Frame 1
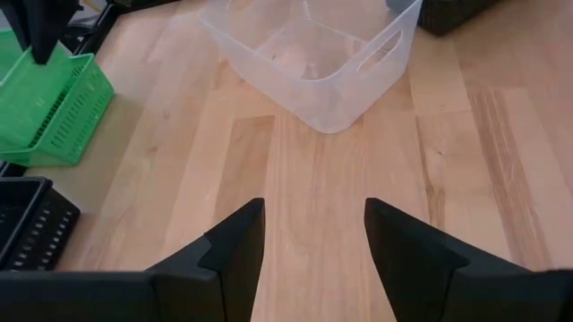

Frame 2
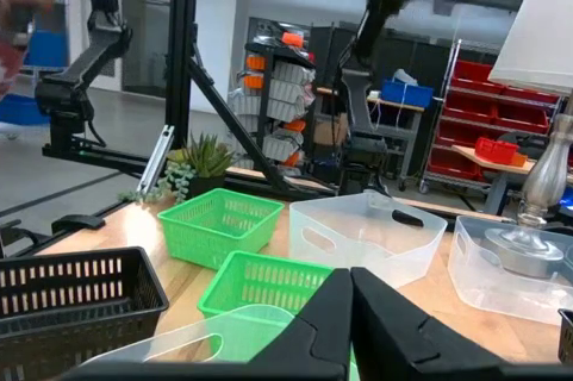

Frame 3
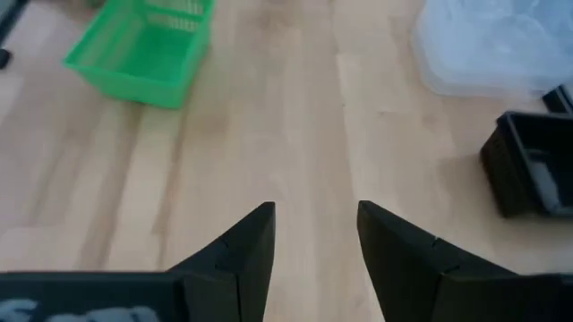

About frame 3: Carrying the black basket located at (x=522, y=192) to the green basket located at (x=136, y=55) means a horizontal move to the left in the frame.
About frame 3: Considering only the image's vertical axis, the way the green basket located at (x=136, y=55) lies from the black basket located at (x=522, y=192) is up.
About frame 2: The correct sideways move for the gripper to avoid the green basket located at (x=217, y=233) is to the right.
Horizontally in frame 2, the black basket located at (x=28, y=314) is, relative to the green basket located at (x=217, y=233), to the left.
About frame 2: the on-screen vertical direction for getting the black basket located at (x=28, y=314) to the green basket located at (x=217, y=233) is up
